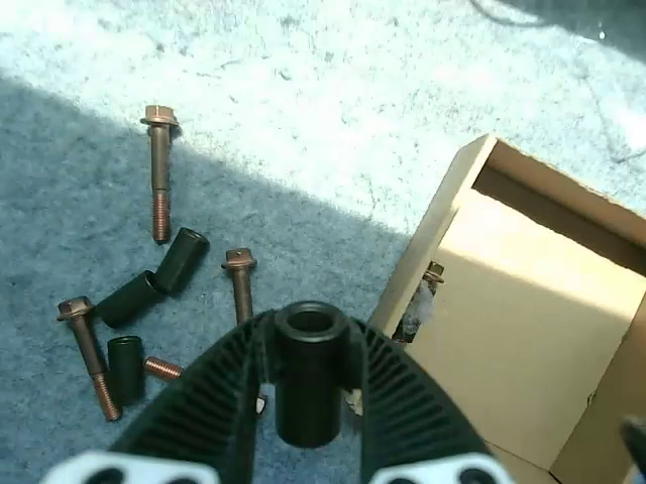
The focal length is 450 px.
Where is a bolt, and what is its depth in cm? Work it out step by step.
Position in the image: (159, 118)
Edges: (157, 105), (170, 227)
Size in the image = sqrt((170 - 157)^2 + (227 - 105)^2) = 123 px
Physical size ≈ 6.8 cm
Depth = focal length * physical size / size in the image = 450 * 6.8 / 123 = 24.9 cm
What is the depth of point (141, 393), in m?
0.266
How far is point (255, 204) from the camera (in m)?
0.270
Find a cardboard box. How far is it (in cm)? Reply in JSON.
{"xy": [532, 340], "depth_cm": 28.1}
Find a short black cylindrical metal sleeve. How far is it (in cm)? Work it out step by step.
Position in the image: (299, 387)
Edges: (311, 301), (311, 447)
Size in the image = 447 - 301 = 146 px
Physical size ≈ 3.9 cm
Depth = focal length * physical size / size in the image = 450 * 3.9 / 146 = 12.0 cm
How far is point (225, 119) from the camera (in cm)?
26.6
